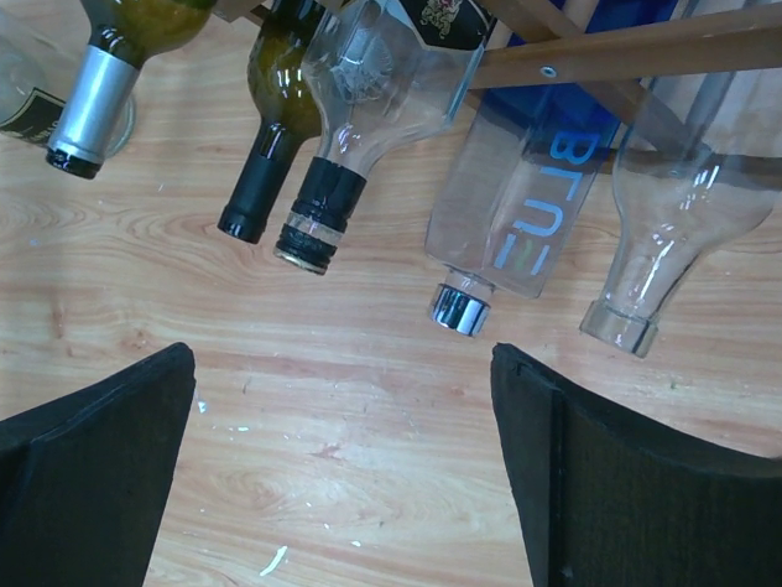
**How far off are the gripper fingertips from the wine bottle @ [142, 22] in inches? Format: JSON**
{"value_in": 9.3}

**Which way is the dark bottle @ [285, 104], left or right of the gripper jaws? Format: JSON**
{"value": "left"}

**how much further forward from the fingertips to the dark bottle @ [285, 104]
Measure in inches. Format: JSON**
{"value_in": 8.5}

